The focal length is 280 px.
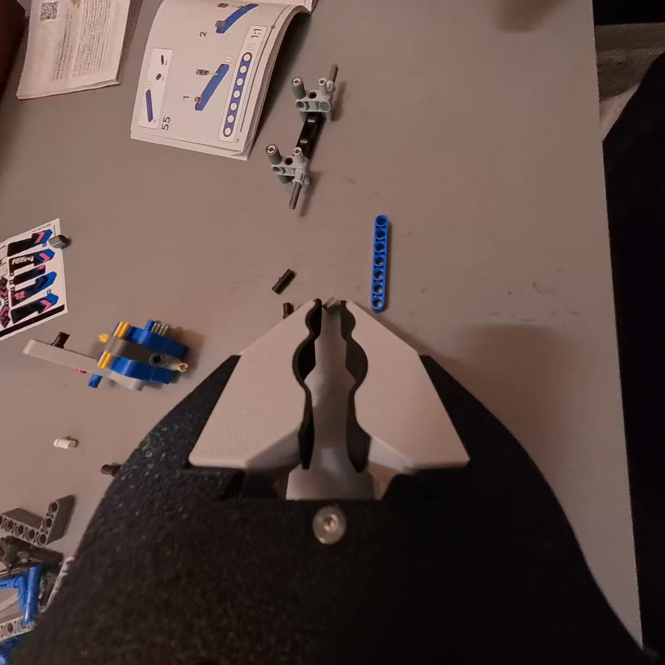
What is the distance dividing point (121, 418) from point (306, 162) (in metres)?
0.188

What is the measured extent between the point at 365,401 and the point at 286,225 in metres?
0.136

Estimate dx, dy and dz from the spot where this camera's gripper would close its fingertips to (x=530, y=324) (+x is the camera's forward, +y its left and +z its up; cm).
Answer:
(-1.2, -10.0, -1.0)

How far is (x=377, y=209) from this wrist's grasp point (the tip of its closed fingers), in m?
0.067

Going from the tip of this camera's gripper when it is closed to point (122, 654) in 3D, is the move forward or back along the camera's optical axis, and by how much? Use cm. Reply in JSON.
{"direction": "back", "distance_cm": 11.6}

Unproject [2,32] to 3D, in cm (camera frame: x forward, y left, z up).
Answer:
(24.8, 29.4, 26.7)

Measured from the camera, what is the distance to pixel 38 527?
15.4 cm

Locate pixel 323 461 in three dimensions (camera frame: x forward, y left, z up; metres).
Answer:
(0.143, 0.005, -0.066)

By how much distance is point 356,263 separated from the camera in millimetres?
163

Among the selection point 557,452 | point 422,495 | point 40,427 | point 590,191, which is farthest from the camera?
point 40,427

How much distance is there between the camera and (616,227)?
153 millimetres

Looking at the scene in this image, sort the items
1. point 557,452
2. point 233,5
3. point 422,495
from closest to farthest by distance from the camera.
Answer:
point 422,495 < point 557,452 < point 233,5

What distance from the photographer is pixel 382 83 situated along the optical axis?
186 mm

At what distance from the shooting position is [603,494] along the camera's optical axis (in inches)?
4.77

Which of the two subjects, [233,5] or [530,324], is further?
[233,5]

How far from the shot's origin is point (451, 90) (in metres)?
0.176

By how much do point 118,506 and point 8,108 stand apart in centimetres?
38.6

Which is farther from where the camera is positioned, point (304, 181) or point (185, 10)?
point (185, 10)

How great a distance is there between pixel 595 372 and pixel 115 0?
1.465 ft

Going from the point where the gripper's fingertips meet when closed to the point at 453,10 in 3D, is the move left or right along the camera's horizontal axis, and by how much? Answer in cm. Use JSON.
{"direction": "right", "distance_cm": 8.2}

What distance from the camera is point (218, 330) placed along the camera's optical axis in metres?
0.169

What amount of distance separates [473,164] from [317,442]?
18.1 cm

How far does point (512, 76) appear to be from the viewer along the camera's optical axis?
17.1cm

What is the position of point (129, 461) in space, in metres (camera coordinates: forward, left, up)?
(0.065, 0.047, -0.030)

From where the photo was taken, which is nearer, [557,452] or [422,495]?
[422,495]

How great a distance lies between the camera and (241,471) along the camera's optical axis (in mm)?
63

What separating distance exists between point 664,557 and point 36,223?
426mm
